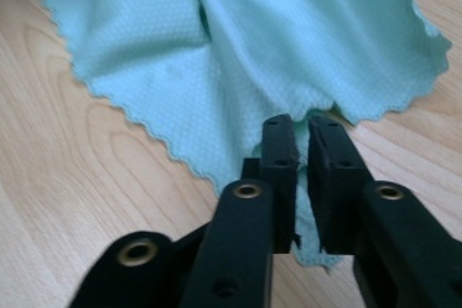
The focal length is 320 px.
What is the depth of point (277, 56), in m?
0.156
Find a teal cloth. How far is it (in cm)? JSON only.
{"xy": [219, 41], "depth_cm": 15.2}
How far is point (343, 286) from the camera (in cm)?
11.3
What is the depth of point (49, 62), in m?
0.166
